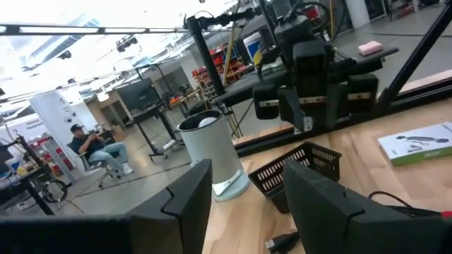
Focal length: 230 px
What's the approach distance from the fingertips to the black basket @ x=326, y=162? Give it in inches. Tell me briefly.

Still 11.4 inches.

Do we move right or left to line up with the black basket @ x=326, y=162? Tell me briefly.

Right, that's it.

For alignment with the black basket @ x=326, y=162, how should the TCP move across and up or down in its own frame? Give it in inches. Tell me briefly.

It's 6.9 inches to the right and 6.0 inches down.

